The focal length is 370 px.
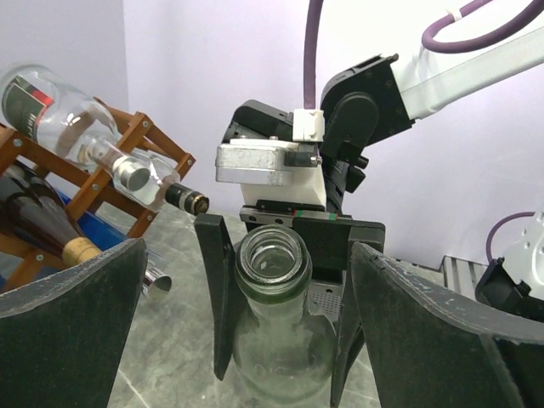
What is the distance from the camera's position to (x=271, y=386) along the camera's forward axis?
253 mm

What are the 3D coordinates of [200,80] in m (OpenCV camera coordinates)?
(-0.145, -0.248, 0.733)

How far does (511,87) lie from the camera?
0.561 m

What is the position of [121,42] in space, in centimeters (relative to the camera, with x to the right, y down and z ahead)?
(-31.3, -33.3, 74.9)

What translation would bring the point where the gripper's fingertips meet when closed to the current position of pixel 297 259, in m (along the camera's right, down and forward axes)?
(0.021, 0.005, 0.007)

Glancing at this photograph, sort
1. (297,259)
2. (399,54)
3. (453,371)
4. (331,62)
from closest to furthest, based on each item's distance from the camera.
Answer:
(453,371)
(297,259)
(399,54)
(331,62)

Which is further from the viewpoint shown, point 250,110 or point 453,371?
point 250,110

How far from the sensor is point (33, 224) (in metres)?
0.362

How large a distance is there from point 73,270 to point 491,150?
0.657 m

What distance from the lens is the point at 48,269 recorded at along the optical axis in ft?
1.511

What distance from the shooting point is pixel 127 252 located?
0.419 ft

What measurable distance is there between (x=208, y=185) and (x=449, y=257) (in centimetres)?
50.8

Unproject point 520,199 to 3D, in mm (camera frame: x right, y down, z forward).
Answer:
(412, -8, 615)

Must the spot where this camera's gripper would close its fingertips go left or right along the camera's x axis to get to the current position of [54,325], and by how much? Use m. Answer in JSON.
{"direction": "left", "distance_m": 0.041}

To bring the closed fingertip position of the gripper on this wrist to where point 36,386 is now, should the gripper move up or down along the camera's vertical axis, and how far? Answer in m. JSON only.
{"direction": "down", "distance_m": 0.021}

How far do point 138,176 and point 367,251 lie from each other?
0.344m

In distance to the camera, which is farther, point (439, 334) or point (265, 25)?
point (265, 25)

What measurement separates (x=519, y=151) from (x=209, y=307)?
53.7 centimetres

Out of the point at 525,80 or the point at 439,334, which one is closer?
the point at 439,334

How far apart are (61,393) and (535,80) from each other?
0.677m

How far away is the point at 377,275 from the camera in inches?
4.60

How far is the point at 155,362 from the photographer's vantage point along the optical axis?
41.0 cm

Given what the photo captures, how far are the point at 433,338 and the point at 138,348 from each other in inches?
16.53

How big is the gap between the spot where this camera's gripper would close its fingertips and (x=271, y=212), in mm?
113

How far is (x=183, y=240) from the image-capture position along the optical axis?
654mm

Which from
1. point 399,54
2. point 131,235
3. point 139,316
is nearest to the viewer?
point 399,54

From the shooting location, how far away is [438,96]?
286 millimetres
